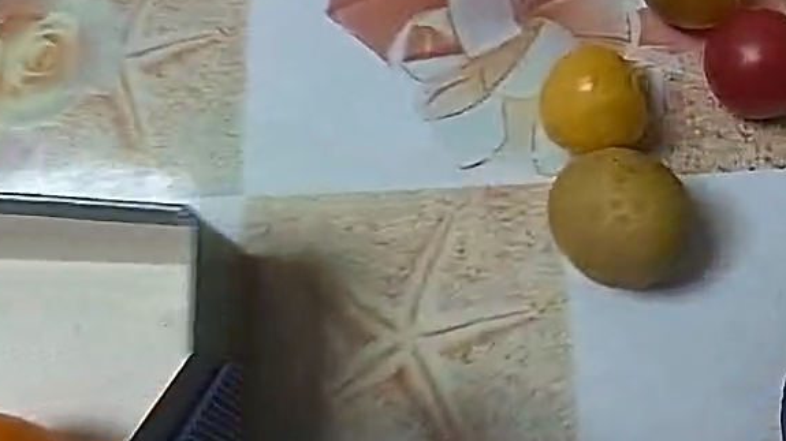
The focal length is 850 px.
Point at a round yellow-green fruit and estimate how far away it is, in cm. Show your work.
Pixel: (624, 215)
Edge pixels: (550, 189), (685, 245)
Apparent size = √((685 - 550)² + (245 - 189)²) = 146 px
True size ≈ 2.7 cm
Distance from the camera = focal length · true size / apparent size = 850 · 2.7 / 146 = 15.7 cm
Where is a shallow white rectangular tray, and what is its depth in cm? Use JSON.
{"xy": [77, 313], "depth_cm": 15.8}
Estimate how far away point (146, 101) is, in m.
0.18
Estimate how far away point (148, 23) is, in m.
0.18
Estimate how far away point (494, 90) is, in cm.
17.9
